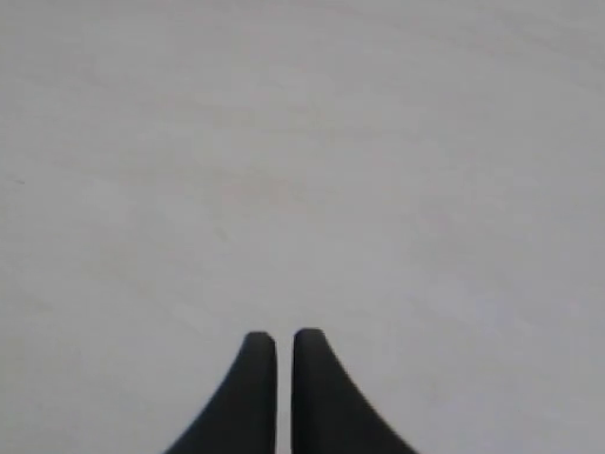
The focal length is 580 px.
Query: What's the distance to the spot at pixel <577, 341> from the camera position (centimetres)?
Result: About 22.4 centimetres from the camera.
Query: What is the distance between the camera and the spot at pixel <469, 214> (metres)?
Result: It's about 0.235 metres away.
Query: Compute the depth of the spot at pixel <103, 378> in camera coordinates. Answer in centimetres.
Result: The camera is 24.1 centimetres from the spot at pixel <103, 378>.
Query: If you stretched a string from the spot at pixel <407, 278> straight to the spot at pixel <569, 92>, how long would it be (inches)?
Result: My estimate is 3.9 inches.
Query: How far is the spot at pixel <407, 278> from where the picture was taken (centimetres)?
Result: Somewhere near 23.4 centimetres.
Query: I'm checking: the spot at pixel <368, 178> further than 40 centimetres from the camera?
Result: nope
